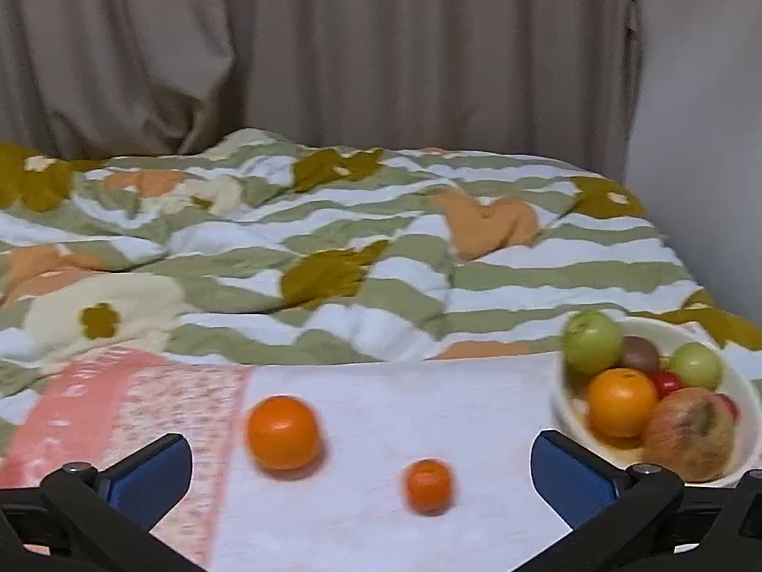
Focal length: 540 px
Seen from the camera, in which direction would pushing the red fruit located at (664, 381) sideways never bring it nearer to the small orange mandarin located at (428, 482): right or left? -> right
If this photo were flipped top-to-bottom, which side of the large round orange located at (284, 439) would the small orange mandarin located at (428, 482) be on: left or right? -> right
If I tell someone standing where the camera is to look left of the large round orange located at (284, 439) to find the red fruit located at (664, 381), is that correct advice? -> no
